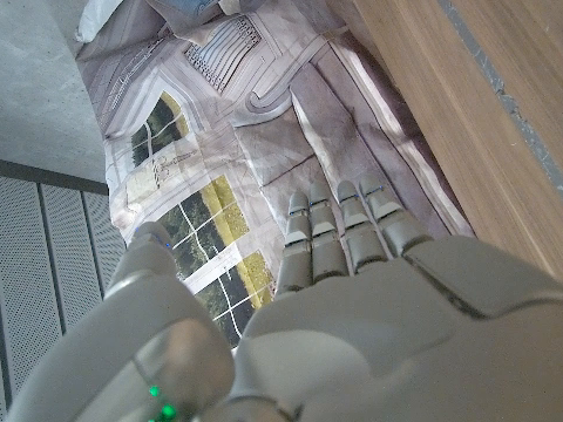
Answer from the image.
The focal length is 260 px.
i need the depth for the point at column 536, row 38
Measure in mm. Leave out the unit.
197
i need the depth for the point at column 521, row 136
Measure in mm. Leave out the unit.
255
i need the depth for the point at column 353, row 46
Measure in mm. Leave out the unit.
586
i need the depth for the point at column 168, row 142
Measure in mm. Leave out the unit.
761
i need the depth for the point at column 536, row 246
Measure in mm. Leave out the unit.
300
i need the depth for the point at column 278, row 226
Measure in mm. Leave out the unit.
583
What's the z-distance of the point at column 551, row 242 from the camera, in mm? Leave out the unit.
269
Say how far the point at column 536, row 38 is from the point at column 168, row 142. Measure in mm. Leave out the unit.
767
